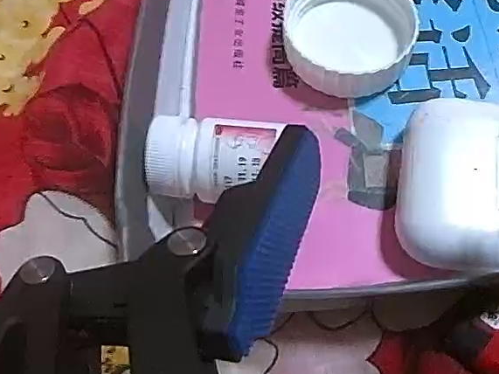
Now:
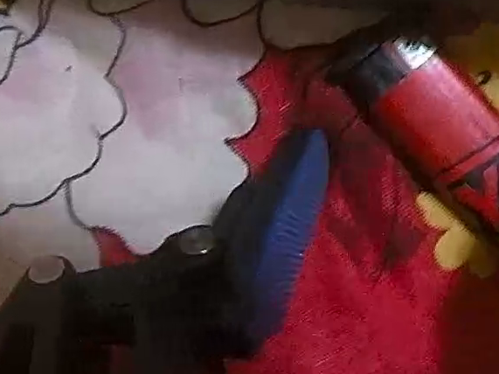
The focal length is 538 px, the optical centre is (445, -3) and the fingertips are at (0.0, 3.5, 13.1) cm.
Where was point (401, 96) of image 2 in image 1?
[493, 350]
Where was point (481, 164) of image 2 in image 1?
out of view
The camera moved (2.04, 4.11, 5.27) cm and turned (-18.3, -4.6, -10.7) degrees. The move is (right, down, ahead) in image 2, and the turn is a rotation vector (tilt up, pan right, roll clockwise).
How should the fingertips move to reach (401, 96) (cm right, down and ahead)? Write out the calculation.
Same point in image 1: (493, 350)
Lens distortion: large, but it mostly cancels out here
With the camera's turn undone = (493, 350) rotated by (18.3, 4.6, 10.7) degrees = (484, 149)
Parallax in x = 484 − 401 = 83 px
Pixels from centre = 484 − 445 = 39 px
Depth = (focal length × move right − pixels from centre × move ahead) ÷ parallax = (538 × 2.04 − 39 × 5.27) ÷ 83 = (1097.52 − 205.53) ÷ 83 = 891.99 ÷ 83 = 10.7 cm
Right of the camera = (x − centre x) × depth ÷ focal length = (401 − 445) × 10.7 ÷ 538 = -0.9 cm
Down from the camera = (y − centre y) × depth ÷ focal length = (96 − (-3)) × 10.7 ÷ 538 = 2.0 cm
From the fingertips = (right, down, depth) − fingertips = (-0.9, 2.0, 10.7) − (0.0, 3.5, 13.1) = (-0.9, -1.5, -2.4) cm
Is that point where the fingertips would close? no
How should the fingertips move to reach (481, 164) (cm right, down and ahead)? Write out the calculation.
Same point in image 1: out of view, so can't triangulate
Estimated depth ≈ 11.7 cm
Right of the camera ≈ 0.8 cm
Down from the camera ≈ 3.8 cm
From the fingertips = (right, down, depth) − fingertips = (0.8, 3.8, 11.7) − (0.0, 3.5, 13.1) = (0.8, 0.3, -1.4) cm
Is that point where the fingertips would close? yes
